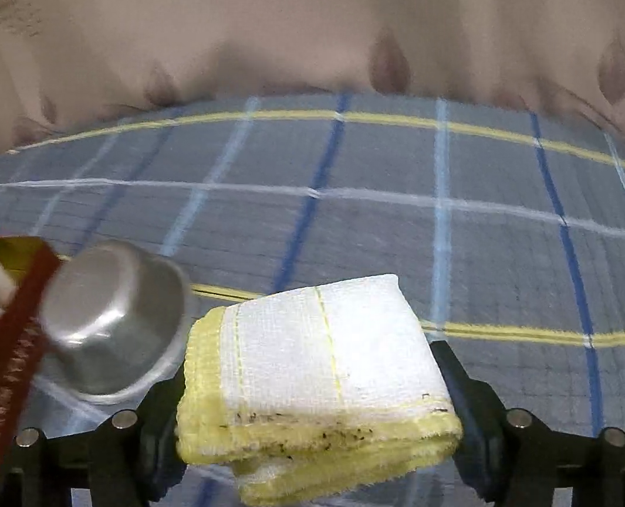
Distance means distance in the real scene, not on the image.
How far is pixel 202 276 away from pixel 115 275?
6.5cm

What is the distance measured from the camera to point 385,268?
0.235m

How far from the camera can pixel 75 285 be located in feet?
0.663

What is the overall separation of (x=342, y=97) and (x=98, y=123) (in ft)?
1.264

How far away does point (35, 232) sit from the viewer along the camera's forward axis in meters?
0.318

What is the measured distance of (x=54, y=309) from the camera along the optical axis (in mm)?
193

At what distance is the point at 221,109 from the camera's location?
1.297ft

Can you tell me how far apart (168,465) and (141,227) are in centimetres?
26.6

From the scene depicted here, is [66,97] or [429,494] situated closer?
[429,494]

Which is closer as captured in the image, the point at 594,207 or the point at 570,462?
the point at 570,462

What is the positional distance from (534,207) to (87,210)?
1.393 feet

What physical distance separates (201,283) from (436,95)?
0.991 ft

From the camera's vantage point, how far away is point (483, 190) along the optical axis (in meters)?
0.272

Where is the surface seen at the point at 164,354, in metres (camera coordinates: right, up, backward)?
(-0.093, -0.063, -0.208)

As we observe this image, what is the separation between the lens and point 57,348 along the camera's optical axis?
0.183m

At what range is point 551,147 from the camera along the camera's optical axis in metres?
0.298

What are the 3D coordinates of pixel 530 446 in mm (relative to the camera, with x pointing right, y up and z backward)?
(47, -42, -60)

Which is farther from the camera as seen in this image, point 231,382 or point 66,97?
point 66,97

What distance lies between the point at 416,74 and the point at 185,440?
377 mm

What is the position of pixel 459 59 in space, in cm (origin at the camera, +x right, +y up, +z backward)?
(14.8, 19.8, -30.8)

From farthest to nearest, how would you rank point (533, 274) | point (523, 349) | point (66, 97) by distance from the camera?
point (66, 97) > point (533, 274) > point (523, 349)

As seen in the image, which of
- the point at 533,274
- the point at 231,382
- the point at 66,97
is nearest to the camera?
the point at 231,382

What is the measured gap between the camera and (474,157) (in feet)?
0.981
